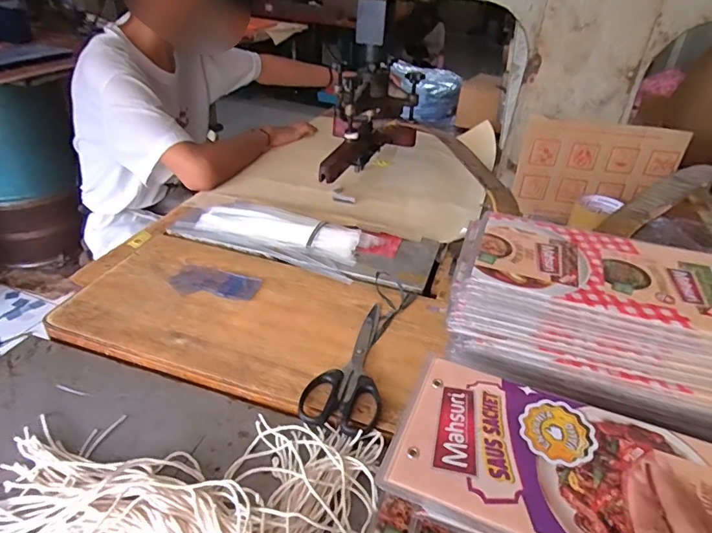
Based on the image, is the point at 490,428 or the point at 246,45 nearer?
the point at 490,428

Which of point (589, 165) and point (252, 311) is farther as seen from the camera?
point (589, 165)

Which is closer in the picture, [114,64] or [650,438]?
[650,438]

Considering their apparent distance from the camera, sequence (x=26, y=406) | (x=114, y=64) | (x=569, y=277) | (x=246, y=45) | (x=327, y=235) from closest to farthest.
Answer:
(x=569, y=277)
(x=26, y=406)
(x=327, y=235)
(x=114, y=64)
(x=246, y=45)

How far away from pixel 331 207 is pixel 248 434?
0.446 m

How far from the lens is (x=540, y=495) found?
0.304m

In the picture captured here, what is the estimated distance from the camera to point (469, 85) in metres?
1.196

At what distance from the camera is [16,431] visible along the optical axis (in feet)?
1.368

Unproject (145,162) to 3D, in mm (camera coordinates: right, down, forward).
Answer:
(-421, -210, 941)

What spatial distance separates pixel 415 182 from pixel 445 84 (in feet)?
1.787

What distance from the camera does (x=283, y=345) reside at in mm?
520

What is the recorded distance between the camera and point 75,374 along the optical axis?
1.546 ft

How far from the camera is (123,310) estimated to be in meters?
0.555

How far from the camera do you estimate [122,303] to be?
0.563 meters

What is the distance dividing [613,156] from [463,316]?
523mm

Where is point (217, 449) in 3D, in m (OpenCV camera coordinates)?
(-0.125, 0.165, 0.423)

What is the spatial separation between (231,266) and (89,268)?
183mm

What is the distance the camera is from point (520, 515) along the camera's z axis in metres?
0.293

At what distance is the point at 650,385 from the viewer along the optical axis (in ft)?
1.236

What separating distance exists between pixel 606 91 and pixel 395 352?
0.531 meters

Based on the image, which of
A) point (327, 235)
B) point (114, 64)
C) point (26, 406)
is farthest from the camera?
point (114, 64)

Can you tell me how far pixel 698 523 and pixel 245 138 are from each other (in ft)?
2.934

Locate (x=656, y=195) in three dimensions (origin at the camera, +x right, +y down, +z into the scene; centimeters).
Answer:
(40.5, -9.5, 63.1)
